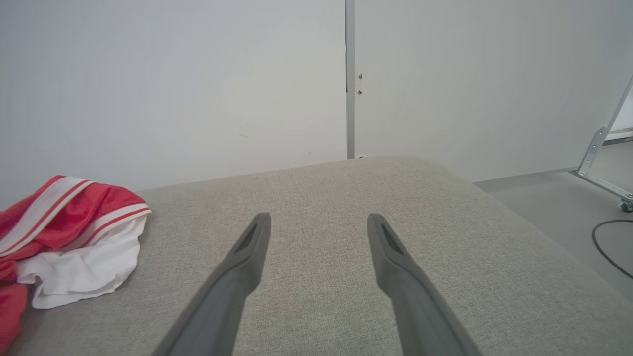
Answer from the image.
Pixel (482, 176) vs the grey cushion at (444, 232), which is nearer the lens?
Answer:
It looks like the grey cushion at (444, 232) is nearer.
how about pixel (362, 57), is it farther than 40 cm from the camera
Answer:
yes
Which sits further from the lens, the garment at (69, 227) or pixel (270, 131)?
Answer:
Pixel (270, 131) lies farther out.
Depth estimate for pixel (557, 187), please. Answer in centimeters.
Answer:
The camera is 99.0 cm from pixel (557, 187).
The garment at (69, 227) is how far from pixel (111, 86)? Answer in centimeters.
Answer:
Looks like 34.8 cm.
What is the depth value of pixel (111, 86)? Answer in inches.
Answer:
It's roughly 18.4 in from the lens.
